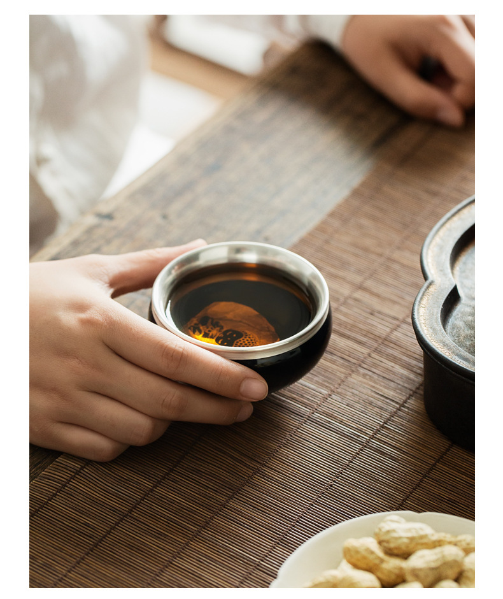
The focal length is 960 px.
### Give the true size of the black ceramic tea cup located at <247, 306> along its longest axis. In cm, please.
roughly 8.3 centimetres

